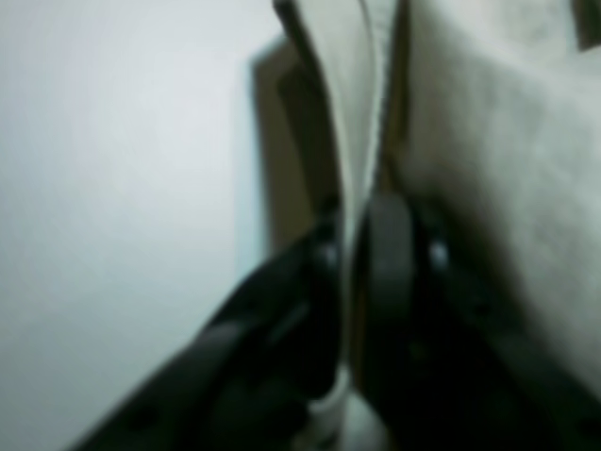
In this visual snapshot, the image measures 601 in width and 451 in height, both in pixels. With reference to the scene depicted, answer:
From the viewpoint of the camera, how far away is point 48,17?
134mm

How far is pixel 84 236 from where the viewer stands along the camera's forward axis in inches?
4.85

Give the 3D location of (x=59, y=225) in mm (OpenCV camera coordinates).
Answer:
(-53, 0, 122)

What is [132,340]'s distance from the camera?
0.393 feet

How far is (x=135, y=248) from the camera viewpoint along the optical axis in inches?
4.95

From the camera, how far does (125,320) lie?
121 mm

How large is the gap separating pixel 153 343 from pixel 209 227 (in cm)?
3.1

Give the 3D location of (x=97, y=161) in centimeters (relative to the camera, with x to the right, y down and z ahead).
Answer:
(-4.7, -1.5, 12.9)

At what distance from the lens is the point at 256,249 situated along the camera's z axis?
135 millimetres

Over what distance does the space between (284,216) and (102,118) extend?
49mm

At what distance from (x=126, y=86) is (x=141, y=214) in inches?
1.29

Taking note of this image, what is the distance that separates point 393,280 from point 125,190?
70 millimetres

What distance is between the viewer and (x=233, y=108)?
0.143m

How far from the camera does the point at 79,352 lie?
11.6 cm

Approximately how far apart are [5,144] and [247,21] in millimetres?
70

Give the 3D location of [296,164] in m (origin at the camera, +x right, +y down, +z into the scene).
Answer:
(0.000, -0.017, 0.145)

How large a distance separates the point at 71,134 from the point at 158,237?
1.20 inches

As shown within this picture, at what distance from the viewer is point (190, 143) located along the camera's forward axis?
13.7 cm
